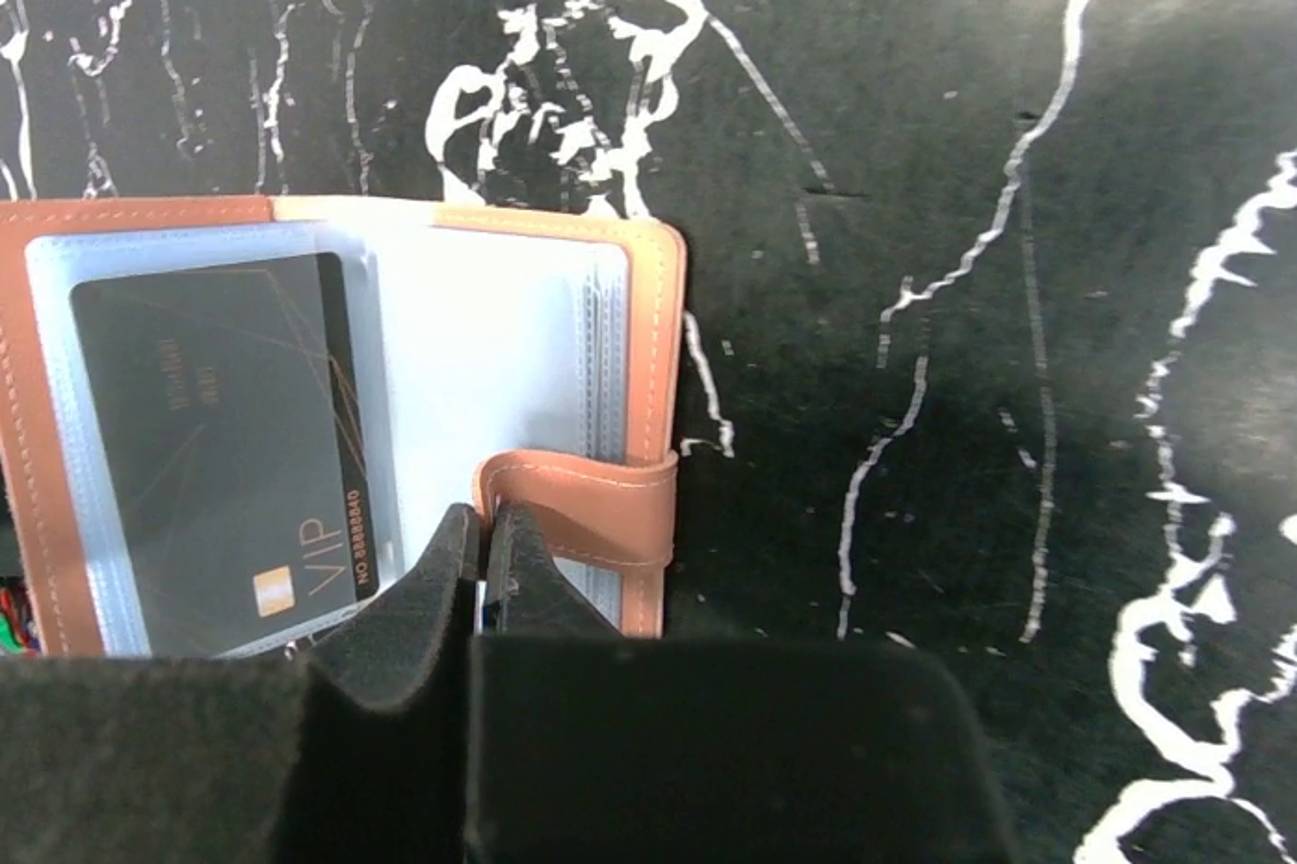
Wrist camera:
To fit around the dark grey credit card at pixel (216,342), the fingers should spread 5.2 cm.
